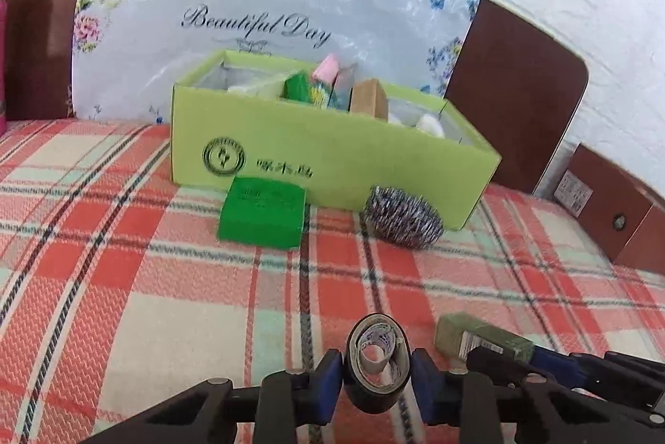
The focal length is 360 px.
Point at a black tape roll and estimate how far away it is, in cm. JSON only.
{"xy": [372, 396], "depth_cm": 13.1}
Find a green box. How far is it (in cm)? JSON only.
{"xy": [261, 213], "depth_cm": 23.8}
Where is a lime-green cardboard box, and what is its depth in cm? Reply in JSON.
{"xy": [330, 152], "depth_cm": 26.6}
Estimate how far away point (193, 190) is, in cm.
26.2
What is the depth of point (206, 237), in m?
0.232
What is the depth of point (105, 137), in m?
0.282
